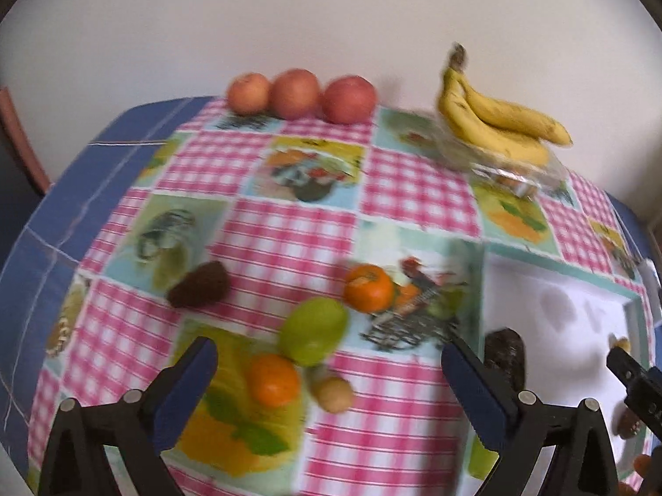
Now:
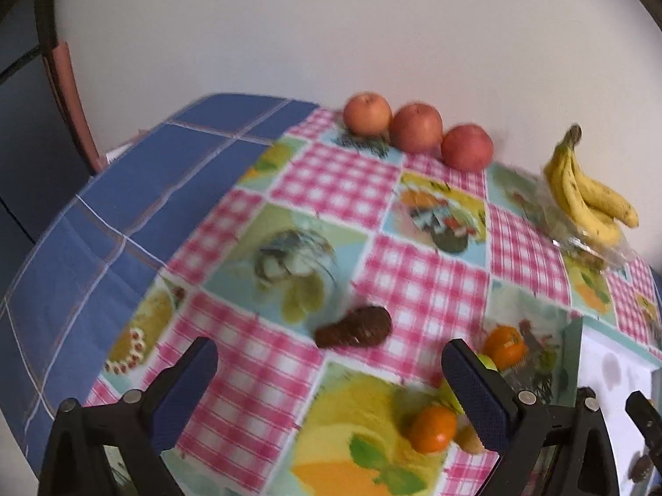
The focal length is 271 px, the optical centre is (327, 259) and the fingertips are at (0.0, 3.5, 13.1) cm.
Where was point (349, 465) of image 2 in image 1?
[207, 418]
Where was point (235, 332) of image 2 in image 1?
[121, 306]
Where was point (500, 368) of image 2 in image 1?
[371, 313]
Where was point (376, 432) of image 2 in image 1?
[227, 384]
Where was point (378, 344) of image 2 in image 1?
[225, 299]
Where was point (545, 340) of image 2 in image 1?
[443, 278]
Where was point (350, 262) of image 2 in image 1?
[209, 229]
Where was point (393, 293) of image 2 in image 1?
[246, 250]
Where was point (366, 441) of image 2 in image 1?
[221, 395]
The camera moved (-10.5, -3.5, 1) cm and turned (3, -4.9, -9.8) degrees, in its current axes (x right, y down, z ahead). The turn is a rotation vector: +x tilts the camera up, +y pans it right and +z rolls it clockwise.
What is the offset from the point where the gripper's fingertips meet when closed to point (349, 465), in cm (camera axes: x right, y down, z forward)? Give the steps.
Same point in image 1: (207, 418)
Lens distortion: too large to triangulate
Depth by eye ~ 14.5 cm
Right of the camera ~ 1.5 cm
Down from the camera ~ 14.0 cm
From the fingertips = (right, down, depth) - fingertips = (1.5, 14.0, 14.5) - (0.0, 3.5, 13.1) = (1.5, 10.5, 1.4) cm
Between the fingers? no
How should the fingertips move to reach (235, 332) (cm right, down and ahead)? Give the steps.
Same point in image 1: (121, 306)
Lens distortion: too large to triangulate
Depth by eye ~ 19.6 cm
Right of the camera ~ -7.1 cm
Down from the camera ~ 5.7 cm
From the fingertips = (right, down, depth) - fingertips = (-7.1, 5.7, 19.6) - (0.0, 3.5, 13.1) = (-7.1, 2.2, 6.5) cm
Between the fingers? no
